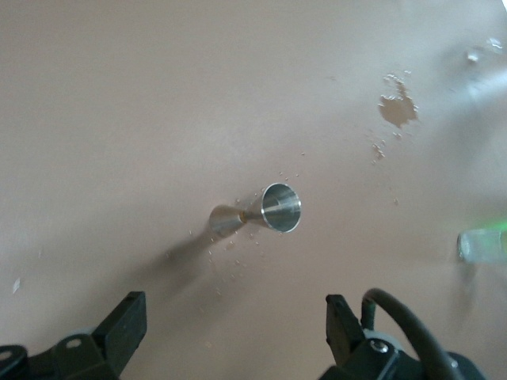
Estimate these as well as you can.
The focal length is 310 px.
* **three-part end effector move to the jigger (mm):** right 30, up 32 and forward 152
